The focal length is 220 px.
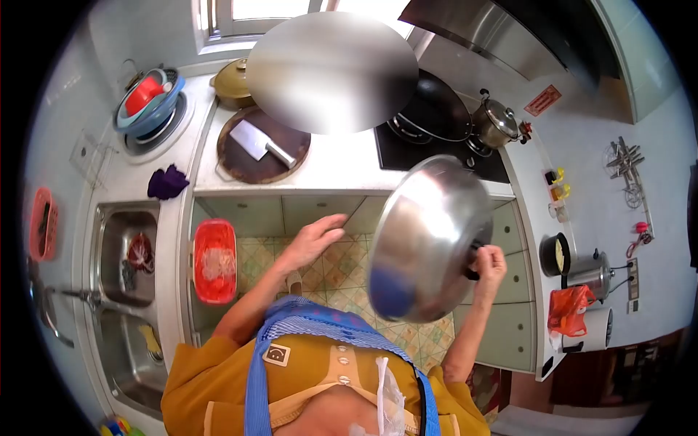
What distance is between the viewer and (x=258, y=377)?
15.8 cm

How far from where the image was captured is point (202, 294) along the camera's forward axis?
1.714ft

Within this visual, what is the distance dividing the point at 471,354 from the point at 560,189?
137.2 cm

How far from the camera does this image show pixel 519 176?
1.273 m

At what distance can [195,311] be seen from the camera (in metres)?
0.488

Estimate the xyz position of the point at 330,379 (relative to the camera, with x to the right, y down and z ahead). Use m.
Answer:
(-0.034, 0.160, 0.175)

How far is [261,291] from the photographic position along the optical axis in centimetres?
34.0

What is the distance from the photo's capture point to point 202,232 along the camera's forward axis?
0.580 meters

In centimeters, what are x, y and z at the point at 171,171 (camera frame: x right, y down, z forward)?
(-62.1, -14.4, 50.5)

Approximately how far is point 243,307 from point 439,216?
382mm

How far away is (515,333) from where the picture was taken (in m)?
0.954

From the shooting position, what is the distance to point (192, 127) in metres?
0.559

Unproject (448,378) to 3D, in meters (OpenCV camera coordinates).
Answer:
(0.170, 0.329, 0.342)

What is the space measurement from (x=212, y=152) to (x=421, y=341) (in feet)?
5.358

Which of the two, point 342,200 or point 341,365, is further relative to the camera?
point 342,200

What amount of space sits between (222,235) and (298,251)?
453 mm

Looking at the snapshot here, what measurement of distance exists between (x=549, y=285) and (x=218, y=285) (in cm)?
149.0

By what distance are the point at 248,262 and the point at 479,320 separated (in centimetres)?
126.6

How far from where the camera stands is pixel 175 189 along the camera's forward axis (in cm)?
49.7
